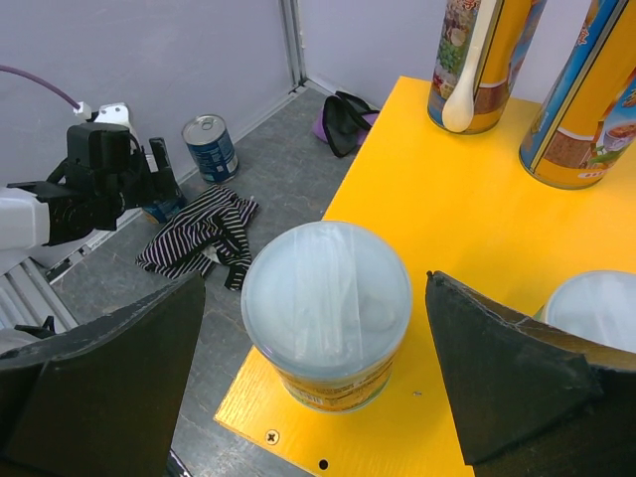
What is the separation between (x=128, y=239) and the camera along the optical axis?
738 millimetres

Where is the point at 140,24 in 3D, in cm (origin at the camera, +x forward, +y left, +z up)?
(65.7, 30.3, 36.8)

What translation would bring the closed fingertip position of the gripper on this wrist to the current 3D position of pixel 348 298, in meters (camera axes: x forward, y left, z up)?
(0.015, -0.015, -0.008)

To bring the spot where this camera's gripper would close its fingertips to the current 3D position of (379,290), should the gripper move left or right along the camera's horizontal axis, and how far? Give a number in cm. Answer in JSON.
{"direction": "right", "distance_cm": 2.8}

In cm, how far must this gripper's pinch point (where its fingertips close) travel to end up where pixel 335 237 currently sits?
3.9

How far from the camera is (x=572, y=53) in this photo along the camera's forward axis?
232 millimetres

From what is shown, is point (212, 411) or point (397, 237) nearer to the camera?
point (397, 237)

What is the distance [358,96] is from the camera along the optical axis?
2.908 feet

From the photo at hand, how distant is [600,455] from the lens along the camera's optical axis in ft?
0.206

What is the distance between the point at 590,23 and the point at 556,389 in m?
0.236

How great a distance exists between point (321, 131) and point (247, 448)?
598 millimetres

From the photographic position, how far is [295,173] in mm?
795

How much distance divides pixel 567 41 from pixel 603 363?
60.1 centimetres

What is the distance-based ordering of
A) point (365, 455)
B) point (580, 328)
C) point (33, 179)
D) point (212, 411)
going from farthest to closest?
point (33, 179) > point (212, 411) > point (365, 455) > point (580, 328)

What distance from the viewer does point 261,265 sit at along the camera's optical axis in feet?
0.588

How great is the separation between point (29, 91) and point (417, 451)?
0.715m

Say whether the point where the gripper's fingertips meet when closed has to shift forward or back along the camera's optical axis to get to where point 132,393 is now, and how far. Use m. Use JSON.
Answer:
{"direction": "back", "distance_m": 0.057}

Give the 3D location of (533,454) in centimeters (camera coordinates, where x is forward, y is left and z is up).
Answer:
(7.9, -4.4, -4.4)

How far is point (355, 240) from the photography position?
180 mm

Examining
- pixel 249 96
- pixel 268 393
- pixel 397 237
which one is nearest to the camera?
pixel 268 393

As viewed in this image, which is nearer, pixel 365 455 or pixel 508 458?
pixel 508 458

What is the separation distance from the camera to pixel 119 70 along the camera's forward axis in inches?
26.45

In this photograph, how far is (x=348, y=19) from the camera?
765 millimetres

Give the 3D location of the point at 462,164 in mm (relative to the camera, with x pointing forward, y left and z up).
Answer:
(316, -118, 61)

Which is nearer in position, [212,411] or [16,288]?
[212,411]

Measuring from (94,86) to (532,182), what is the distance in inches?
27.13

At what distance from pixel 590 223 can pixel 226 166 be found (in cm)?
63.4
